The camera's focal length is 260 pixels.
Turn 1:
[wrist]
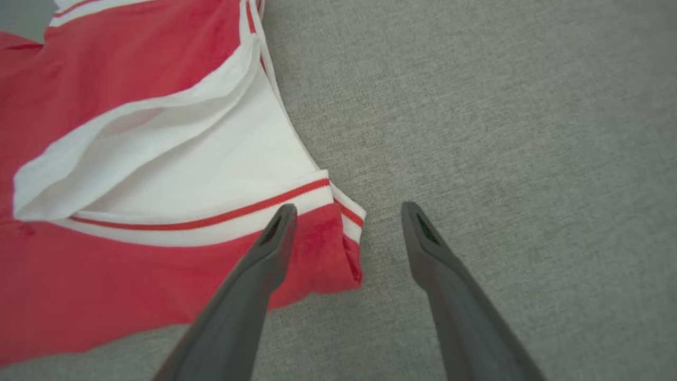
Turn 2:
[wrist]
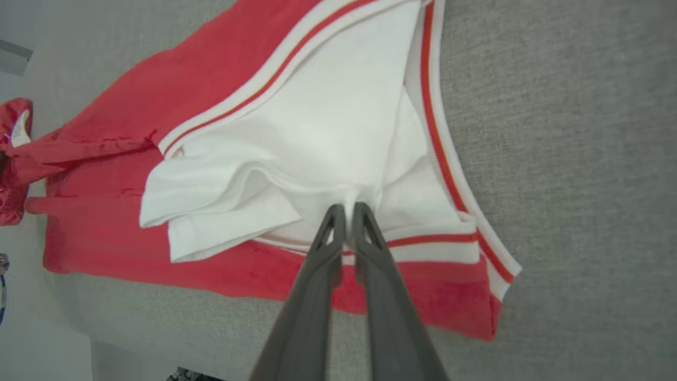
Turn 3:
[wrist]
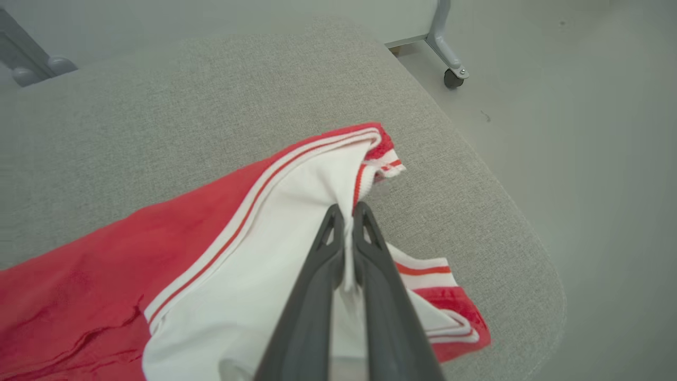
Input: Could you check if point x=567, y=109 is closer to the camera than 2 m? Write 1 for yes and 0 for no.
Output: 1
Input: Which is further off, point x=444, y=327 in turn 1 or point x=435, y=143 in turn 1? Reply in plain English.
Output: Point x=435, y=143 in turn 1 is the farther one.
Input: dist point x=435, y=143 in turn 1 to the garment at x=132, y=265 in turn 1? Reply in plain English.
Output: About 0.168 m apart.
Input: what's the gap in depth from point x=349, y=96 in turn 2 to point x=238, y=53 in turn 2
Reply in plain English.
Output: Approximately 0.025 m.
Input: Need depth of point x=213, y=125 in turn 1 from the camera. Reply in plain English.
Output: About 0.141 m.
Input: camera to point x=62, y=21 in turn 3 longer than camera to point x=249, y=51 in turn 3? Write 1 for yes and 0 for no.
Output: 1
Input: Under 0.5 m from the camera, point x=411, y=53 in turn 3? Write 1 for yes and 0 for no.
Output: 0
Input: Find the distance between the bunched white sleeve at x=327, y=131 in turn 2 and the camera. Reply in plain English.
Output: About 0.118 m.
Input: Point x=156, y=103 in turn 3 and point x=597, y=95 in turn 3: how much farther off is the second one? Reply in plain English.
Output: It's 0.695 m farther away.
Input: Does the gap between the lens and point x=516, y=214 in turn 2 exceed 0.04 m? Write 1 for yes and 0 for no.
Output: 1
